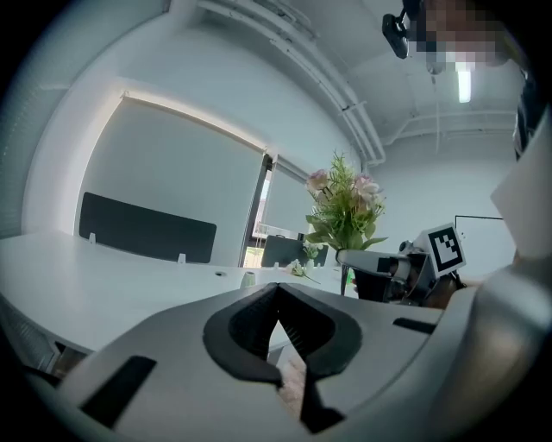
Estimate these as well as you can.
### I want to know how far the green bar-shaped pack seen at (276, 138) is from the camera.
There isn't a green bar-shaped pack in this view.

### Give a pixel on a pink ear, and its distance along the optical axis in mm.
I don't see a pink ear.

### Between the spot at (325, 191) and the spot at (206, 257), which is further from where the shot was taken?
Depth comparison of the spot at (206, 257) and the spot at (325, 191): the farther is the spot at (206, 257).

